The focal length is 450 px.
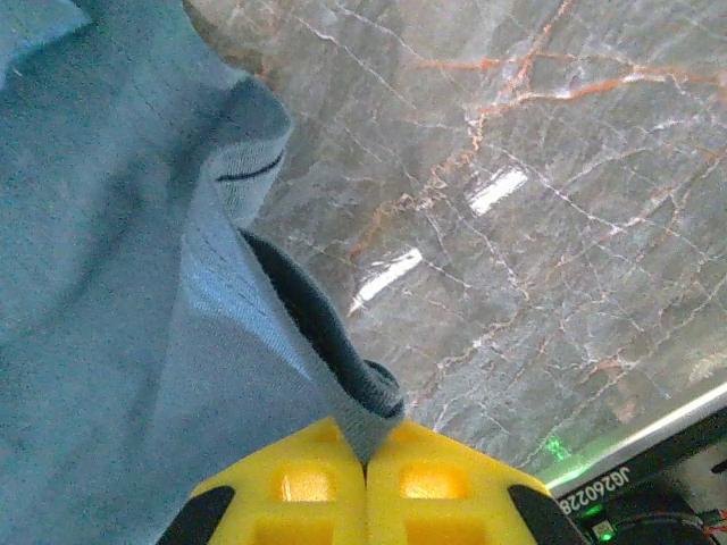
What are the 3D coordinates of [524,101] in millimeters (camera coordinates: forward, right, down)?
(116, 41, -44)

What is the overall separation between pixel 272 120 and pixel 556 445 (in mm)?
159

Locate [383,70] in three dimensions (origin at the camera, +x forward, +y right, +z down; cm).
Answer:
(11.1, 0.4, -4.9)

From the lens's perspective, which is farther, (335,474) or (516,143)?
(516,143)

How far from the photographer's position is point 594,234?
0.441 ft

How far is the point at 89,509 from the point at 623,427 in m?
0.214

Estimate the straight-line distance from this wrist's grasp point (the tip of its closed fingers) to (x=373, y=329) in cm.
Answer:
5.4

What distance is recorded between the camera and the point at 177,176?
11.9cm

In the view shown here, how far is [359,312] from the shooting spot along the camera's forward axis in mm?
142

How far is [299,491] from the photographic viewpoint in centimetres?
7.2

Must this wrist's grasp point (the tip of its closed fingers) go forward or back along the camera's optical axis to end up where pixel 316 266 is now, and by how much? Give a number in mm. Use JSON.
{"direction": "forward", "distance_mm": 40}

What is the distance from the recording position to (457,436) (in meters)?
0.169

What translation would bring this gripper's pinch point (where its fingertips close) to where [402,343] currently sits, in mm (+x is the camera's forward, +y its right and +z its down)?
(55, 11, -10)

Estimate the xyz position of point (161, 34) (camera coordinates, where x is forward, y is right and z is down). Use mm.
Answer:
(102, -48, -54)

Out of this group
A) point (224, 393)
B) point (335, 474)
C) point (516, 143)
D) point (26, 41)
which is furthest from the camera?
point (224, 393)

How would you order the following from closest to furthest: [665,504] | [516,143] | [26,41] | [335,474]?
[335,474] → [26,41] → [516,143] → [665,504]

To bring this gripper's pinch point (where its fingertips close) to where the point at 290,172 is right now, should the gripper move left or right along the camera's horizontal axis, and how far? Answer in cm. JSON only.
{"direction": "left", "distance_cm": 2.1}

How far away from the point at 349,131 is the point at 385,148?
1.1 centimetres

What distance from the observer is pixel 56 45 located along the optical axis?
0.100 meters

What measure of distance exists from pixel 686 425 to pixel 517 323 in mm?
95

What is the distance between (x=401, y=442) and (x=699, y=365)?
14.3cm

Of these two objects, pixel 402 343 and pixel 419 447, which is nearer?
pixel 419 447

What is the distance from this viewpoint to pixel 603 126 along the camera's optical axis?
0.120 metres

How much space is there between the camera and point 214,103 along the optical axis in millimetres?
111

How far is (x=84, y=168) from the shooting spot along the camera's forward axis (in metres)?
0.115

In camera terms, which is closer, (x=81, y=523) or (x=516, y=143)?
(x=516, y=143)

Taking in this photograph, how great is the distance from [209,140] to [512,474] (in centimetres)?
10.2
